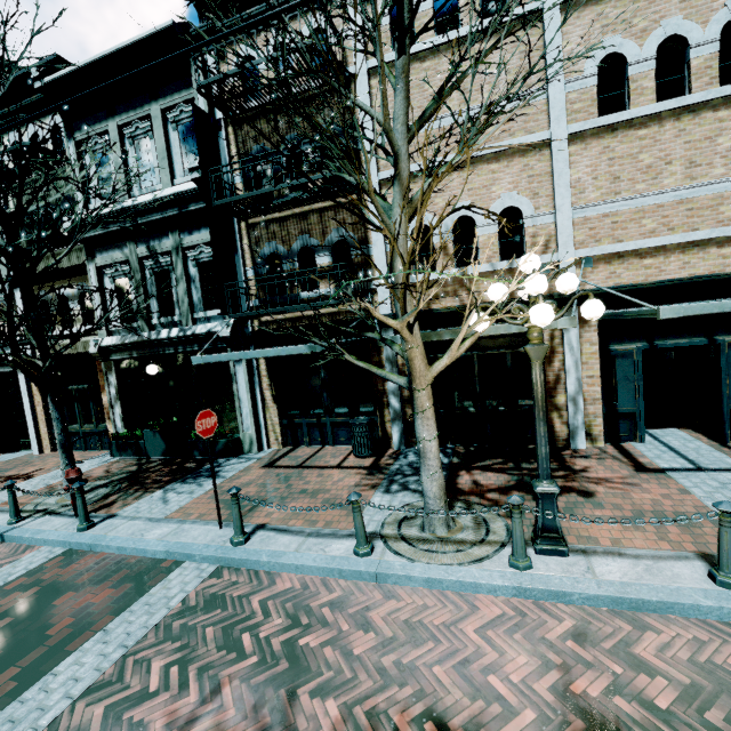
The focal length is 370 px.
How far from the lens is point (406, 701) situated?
3.08 meters

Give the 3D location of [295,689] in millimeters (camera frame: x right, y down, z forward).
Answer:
(-635, 2926, 3303)

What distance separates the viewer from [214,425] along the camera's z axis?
6105 millimetres

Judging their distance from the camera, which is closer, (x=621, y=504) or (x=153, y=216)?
(x=621, y=504)

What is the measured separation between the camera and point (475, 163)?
812cm

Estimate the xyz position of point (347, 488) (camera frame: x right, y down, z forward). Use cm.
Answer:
(-35, 244, 725)

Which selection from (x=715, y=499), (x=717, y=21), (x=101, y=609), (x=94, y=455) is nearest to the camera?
(x=101, y=609)

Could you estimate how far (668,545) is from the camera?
4.52m

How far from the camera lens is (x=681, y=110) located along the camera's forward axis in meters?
6.95

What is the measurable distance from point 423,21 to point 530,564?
1070 cm

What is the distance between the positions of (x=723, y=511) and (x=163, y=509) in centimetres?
839

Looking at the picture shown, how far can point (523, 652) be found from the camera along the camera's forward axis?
342 centimetres

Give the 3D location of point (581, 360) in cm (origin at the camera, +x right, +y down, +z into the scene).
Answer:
(470, -11, 793)

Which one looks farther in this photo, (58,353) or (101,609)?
(58,353)

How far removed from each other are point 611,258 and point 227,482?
9.56 metres

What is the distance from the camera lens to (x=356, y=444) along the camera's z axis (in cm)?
881

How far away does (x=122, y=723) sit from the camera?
3.16 meters

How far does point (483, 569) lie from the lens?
4.39m

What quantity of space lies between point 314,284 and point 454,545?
7.13m

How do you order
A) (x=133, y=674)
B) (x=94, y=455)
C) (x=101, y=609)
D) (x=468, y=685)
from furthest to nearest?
(x=94, y=455) → (x=101, y=609) → (x=133, y=674) → (x=468, y=685)

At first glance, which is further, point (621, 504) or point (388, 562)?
point (621, 504)

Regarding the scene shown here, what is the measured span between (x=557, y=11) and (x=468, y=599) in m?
10.5

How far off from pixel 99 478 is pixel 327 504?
699 centimetres
